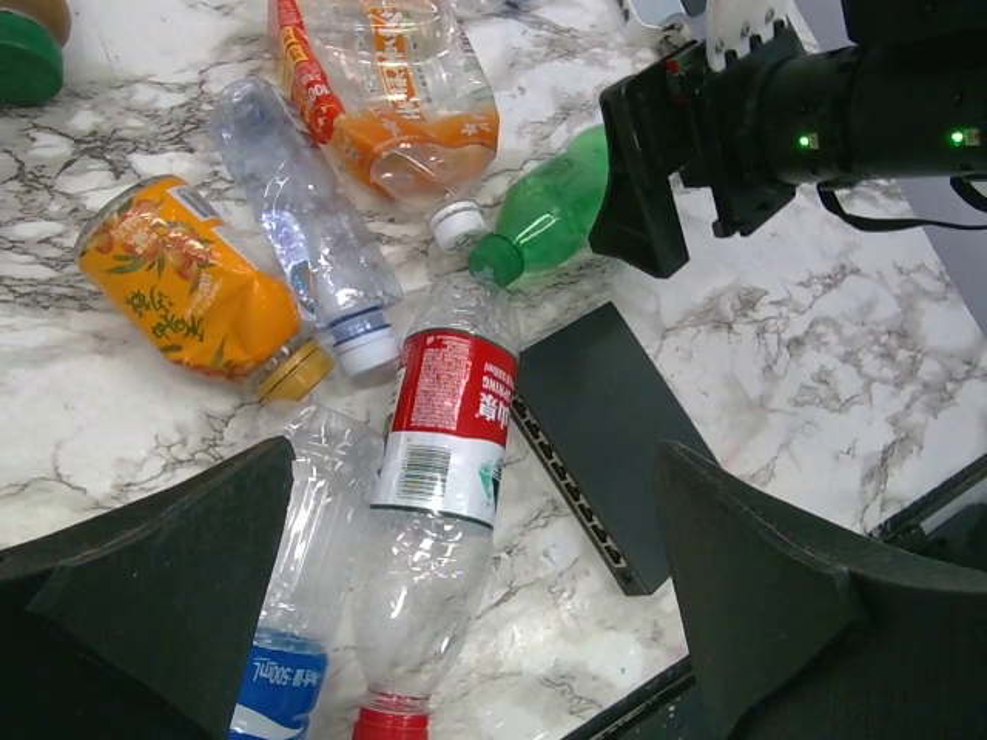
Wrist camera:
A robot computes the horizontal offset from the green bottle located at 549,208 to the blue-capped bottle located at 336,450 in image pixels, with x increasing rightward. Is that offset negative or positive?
negative
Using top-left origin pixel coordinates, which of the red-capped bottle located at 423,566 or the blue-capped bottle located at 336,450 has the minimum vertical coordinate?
the blue-capped bottle
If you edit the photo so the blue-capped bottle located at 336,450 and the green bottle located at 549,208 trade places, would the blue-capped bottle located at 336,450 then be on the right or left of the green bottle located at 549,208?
right
